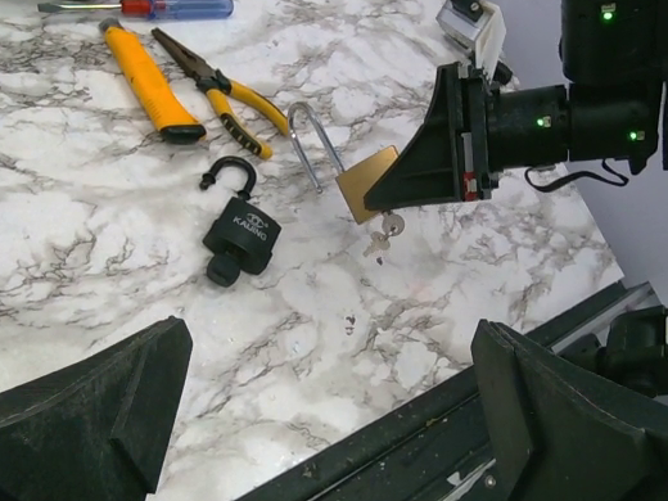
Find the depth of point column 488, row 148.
36.3 cm.
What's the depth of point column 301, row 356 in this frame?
43.9 cm.
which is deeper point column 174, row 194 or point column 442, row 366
Point column 442, row 366.
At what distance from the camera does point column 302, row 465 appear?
40.2 cm.
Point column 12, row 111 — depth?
40.2 cm.
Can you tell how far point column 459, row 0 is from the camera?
37.3 cm.
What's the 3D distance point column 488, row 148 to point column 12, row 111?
36.6 cm.
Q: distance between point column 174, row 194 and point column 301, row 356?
17.8 cm.
